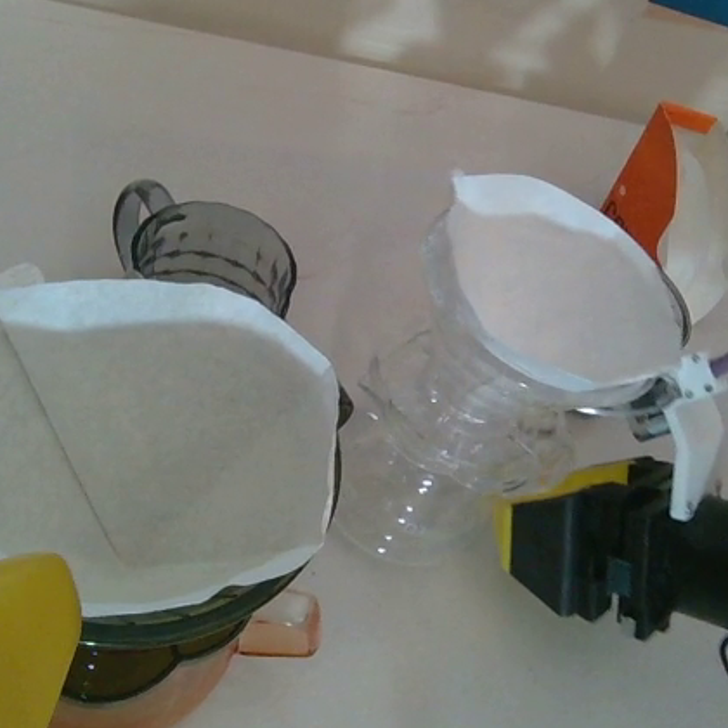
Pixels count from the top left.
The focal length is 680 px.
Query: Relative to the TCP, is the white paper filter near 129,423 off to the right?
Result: Nope
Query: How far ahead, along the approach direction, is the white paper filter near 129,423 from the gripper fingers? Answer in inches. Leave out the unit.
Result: 4.1
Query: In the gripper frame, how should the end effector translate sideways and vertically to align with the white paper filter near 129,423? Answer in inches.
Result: left 3.4, down 1.6
